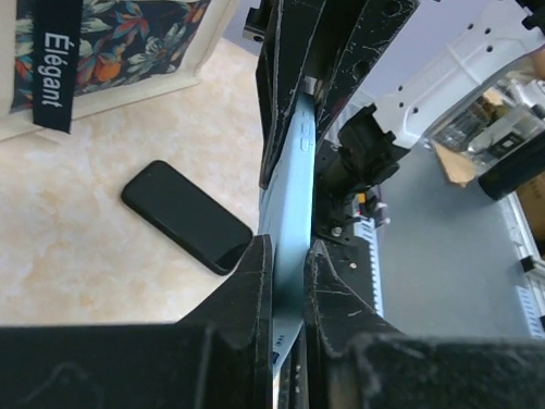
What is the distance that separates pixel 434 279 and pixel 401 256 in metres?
0.068

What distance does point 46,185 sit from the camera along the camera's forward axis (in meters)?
0.432

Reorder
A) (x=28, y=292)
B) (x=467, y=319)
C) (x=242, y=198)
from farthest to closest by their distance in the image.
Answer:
(x=467, y=319) > (x=242, y=198) > (x=28, y=292)

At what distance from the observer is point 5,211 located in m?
0.399

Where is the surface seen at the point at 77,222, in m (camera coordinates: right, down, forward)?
(-0.194, 0.018, 0.428)

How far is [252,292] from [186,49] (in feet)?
1.715

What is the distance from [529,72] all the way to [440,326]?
1.165m

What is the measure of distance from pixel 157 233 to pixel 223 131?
206 millimetres

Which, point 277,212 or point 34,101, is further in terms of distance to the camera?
point 34,101

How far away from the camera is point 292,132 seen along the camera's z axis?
0.206 m

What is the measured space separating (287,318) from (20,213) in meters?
0.364

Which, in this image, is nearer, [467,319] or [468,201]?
[467,319]

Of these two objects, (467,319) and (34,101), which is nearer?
(34,101)

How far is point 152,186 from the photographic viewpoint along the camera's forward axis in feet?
1.588

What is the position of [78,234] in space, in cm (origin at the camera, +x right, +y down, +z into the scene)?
(-19.0, 2.9, 42.3)

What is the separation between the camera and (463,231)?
31.15 inches

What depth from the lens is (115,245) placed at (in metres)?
0.436

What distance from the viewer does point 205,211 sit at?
0.503 m

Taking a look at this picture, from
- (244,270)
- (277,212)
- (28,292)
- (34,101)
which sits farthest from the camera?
(34,101)

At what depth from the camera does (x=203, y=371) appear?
4.3cm

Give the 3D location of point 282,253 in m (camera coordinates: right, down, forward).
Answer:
(0.003, 0.017, 0.145)

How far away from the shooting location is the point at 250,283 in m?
0.102

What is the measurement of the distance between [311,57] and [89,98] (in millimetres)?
355
